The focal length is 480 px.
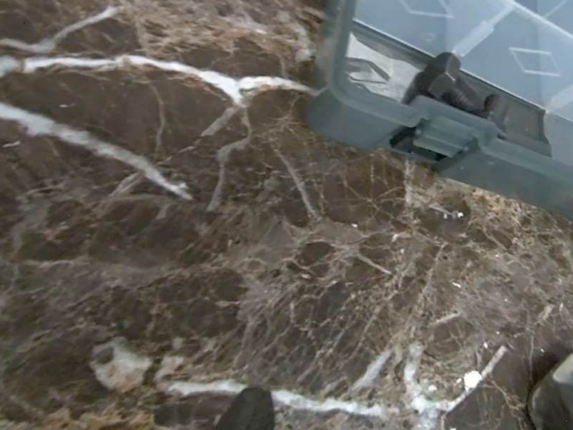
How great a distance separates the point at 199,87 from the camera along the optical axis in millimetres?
204

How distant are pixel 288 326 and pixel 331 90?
0.280 ft

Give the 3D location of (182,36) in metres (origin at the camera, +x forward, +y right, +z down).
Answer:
(0.207, -0.041, -0.070)

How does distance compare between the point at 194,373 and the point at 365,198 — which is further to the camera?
the point at 365,198

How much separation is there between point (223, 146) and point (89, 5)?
0.071m

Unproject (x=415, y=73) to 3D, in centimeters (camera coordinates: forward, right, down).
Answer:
(23.7, 6.7, -6.9)

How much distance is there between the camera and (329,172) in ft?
0.698

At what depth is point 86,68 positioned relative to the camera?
19.4 centimetres

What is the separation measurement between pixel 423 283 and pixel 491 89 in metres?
0.114

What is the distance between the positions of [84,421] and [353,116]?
0.123m

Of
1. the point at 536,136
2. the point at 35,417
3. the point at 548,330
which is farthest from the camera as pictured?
the point at 536,136

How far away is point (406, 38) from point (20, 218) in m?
0.171

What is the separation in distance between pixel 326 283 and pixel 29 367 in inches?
3.78

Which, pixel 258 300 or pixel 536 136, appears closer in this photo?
pixel 258 300

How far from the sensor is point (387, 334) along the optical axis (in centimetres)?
20.5

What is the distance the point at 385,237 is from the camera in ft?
0.702

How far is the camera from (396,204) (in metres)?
0.219

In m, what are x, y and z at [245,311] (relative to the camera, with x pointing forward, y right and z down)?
(0.192, -0.013, 0.032)

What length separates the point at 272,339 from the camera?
0.631 ft

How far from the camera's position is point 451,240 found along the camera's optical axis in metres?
0.224

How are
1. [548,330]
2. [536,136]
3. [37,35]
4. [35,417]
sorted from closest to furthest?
[35,417], [37,35], [548,330], [536,136]

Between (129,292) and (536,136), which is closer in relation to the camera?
(129,292)

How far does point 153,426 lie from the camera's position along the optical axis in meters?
0.177
